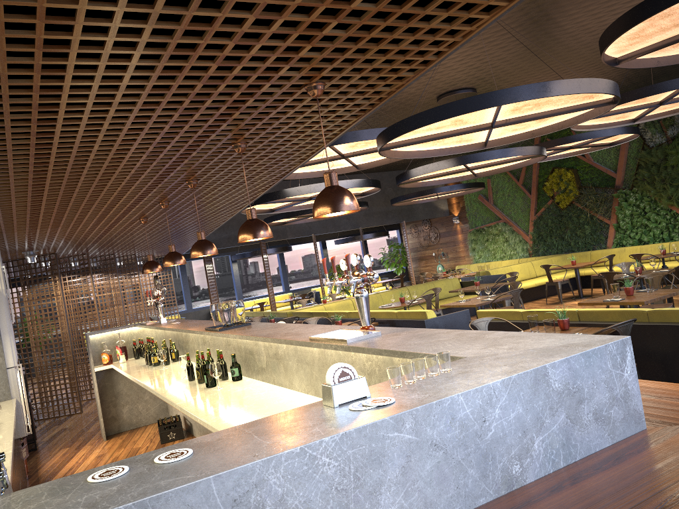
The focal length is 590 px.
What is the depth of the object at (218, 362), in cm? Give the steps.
Endpoints: (216, 349), (219, 379)
Real size ≈ 26.6 cm
Apparent size = √((219 - 216)² + (379 - 349)²) = 30 px
Depth = focal length · real size / apparent size = 590 · 26.6 / 30 = 523.1 cm
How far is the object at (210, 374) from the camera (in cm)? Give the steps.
Endpoints: (208, 360), (210, 387)
Real size ≈ 22.7 cm
Apparent size = √((210 - 208)² + (387 - 360)²) = 27 px
Depth = focal length · real size / apparent size = 590 · 22.7 / 27 = 496.0 cm
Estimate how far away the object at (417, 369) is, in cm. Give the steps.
Endpoints: (417, 358), (421, 379)
Real size ≈ 6.6 cm
Apparent size = √((421 - 417)² + (379 - 358)²) = 21 px
Depth = focal length · real size / apparent size = 590 · 6.6 / 21 = 185.4 cm
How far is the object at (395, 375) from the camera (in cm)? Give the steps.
Endpoints: (392, 366), (397, 388)
Real size ≈ 6.5 cm
Apparent size = √((397 - 392)² + (388 - 366)²) = 23 px
Depth = focal length · real size / apparent size = 590 · 6.5 / 23 = 166.7 cm
